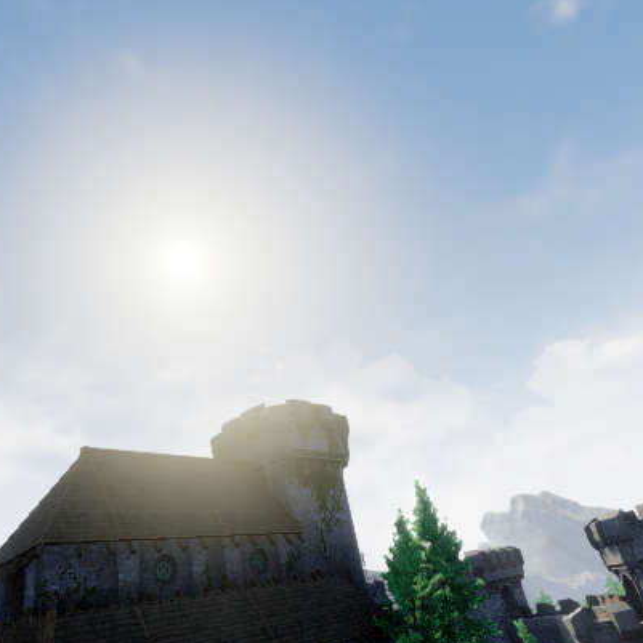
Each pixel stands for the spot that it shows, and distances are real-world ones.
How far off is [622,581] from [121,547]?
37.7 metres

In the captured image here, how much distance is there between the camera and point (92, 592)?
67.4 ft

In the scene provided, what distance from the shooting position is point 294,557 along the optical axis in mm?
29559

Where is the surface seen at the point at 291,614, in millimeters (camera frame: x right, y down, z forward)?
(-1565, 14972, 24336)

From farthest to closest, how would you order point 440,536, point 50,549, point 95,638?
1. point 440,536
2. point 50,549
3. point 95,638

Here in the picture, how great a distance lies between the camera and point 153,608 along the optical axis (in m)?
20.5

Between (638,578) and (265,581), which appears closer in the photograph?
(265,581)

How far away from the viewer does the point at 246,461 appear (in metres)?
34.4

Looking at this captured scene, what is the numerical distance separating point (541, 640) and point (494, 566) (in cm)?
753

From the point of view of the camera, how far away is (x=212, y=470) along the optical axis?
3126 centimetres

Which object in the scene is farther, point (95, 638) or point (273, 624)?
point (273, 624)

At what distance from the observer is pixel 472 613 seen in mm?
49636

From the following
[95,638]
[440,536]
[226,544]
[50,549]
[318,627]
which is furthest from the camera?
[440,536]

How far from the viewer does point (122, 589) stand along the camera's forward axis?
2134 centimetres

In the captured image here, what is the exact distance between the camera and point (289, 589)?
26.0 metres

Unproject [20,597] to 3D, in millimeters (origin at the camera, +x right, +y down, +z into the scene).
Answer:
(-13591, 12723, 21773)

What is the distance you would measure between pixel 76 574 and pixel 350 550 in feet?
60.6

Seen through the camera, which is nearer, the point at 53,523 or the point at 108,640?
the point at 108,640

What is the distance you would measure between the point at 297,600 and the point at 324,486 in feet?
31.8

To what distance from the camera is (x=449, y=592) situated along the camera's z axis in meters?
30.0

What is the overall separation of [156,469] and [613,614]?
32.5 meters

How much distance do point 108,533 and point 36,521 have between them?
3.76m

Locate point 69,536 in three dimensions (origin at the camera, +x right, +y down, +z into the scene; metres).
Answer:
(-10.65, 9.37, 20.68)
